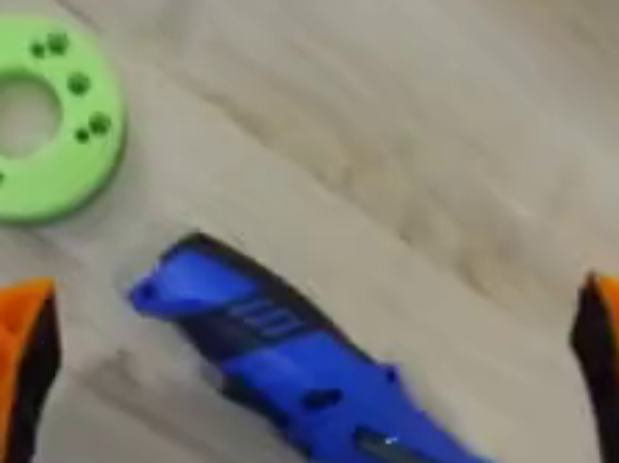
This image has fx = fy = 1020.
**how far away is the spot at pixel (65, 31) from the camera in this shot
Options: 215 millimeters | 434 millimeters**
434 millimeters

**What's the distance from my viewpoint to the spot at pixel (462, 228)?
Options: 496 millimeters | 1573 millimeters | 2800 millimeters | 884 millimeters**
496 millimeters

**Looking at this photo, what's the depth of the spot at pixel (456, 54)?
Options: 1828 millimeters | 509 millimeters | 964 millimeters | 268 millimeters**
509 millimeters

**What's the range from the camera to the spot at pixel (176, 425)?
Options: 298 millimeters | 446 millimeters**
446 millimeters

